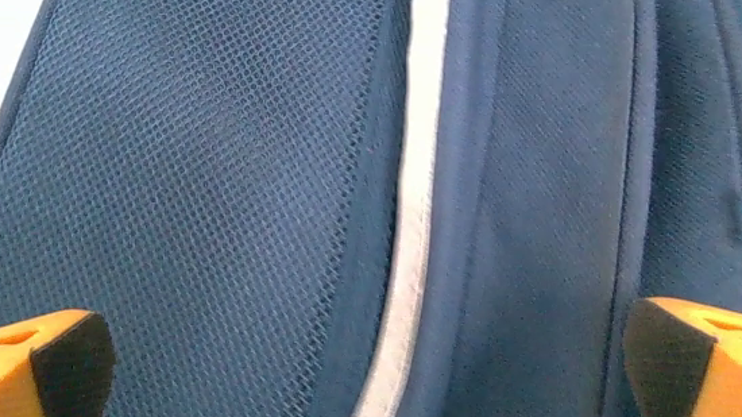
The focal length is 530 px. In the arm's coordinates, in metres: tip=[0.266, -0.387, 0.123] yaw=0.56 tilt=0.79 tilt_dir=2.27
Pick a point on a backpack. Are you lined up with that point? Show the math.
Backpack: pixel (358, 104)
Going straight down, the gripper lands at: (369, 324)
Gap right in the picture ≈ -0.002 m
Gap up in the picture ≈ 0.046 m
Picture right, in the arm's axes = (cos(yaw), sin(yaw)) = (cos(0.56), sin(0.56)) = (0.847, 0.531)
Picture up, in the arm's axes = (-sin(yaw), cos(yaw)) = (-0.531, 0.847)
Move = gap right × picture right + gap up × picture up = -0.002 × (0.847, 0.531) + 0.046 × (-0.531, 0.847) = (-0.026, 0.038) m
Target = tip + move = (0.266, -0.387) + (-0.026, 0.038) = (0.240, -0.349) m
Length of the move = √((-0.026)² + 0.038²) = 0.046 m
Lined up (within 0.02 m)? 0.046 ≥ 0.02, so no
